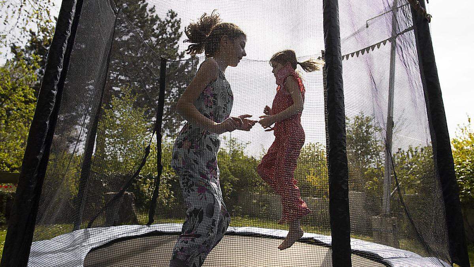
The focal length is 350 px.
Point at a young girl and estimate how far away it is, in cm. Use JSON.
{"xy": [286, 139], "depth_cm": 227.5}
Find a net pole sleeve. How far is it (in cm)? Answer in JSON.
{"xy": [91, 141], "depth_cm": 257.1}
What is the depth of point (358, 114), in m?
2.086
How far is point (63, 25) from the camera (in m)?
2.267
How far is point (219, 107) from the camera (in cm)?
214.7
